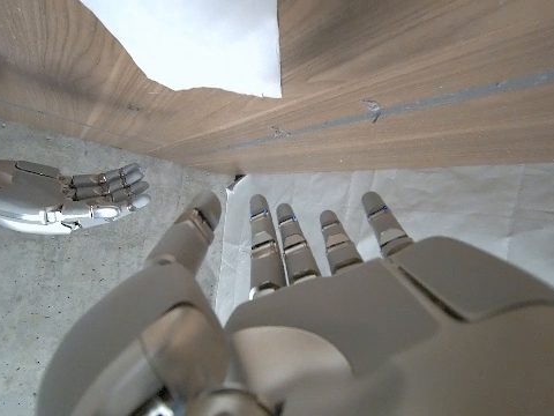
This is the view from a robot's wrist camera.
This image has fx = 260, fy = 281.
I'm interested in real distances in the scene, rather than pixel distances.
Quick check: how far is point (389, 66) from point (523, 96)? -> 130 millimetres
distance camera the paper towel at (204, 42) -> 220 millimetres
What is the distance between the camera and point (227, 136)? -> 514 millimetres
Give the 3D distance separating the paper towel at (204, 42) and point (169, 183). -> 802 millimetres
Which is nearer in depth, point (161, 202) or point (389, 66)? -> point (389, 66)
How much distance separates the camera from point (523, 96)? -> 252 millimetres
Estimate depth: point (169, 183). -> 942 millimetres
